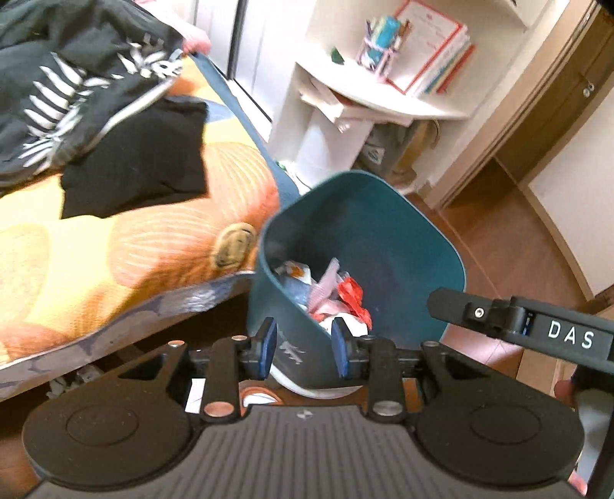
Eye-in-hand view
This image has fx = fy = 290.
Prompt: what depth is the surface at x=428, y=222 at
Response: 36.6 cm

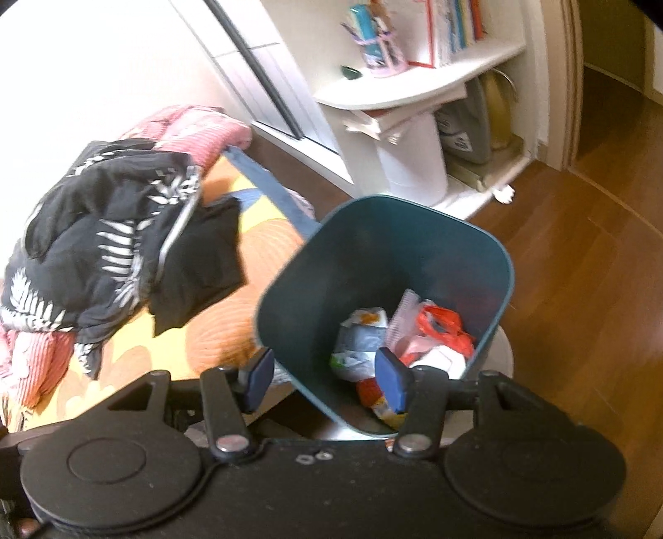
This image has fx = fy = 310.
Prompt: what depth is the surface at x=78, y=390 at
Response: 52.7 cm

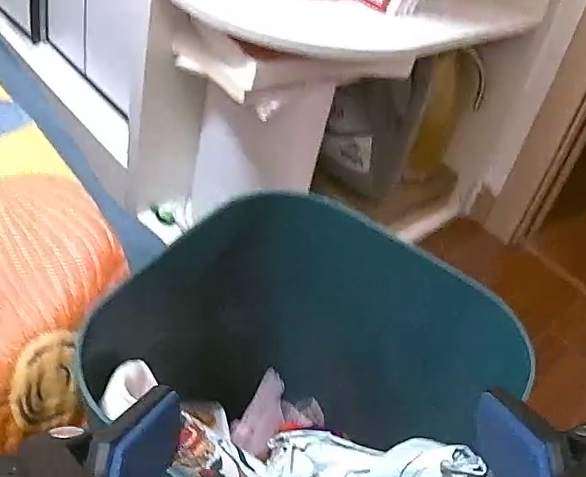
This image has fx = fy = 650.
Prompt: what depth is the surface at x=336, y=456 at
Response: 36.6 cm

